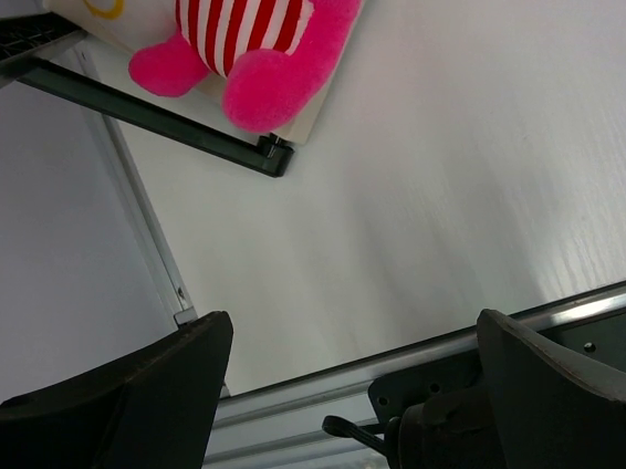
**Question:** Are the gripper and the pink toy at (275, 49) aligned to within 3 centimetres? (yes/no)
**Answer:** No.

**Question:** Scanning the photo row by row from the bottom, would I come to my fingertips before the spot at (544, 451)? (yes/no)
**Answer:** No.

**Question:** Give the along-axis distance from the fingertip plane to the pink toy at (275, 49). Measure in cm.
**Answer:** Approx. 14.0 centimetres.

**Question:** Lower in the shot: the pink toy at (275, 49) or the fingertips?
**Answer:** The fingertips.

